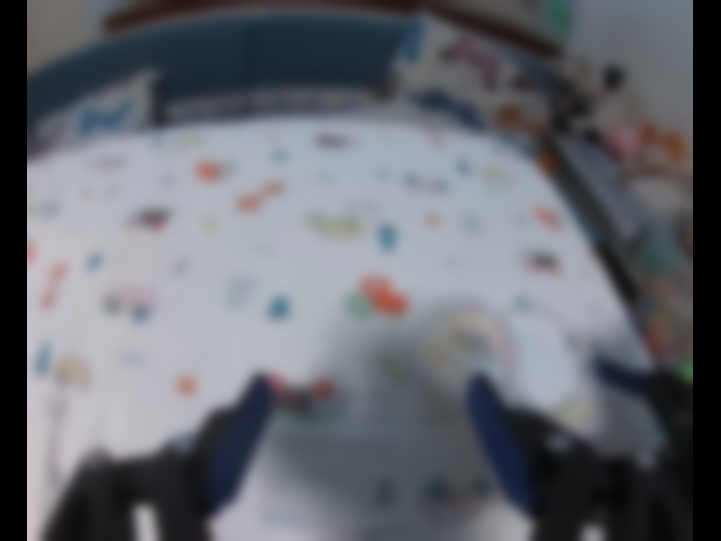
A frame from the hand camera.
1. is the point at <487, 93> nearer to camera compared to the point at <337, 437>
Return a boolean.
False
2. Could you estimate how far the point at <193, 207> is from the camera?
26.8 cm
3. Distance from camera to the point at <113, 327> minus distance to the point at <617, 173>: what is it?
-58.5 cm
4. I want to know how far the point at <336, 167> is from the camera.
32.8 cm
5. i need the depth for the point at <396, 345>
21.5 cm
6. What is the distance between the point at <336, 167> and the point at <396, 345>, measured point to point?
19.9 cm
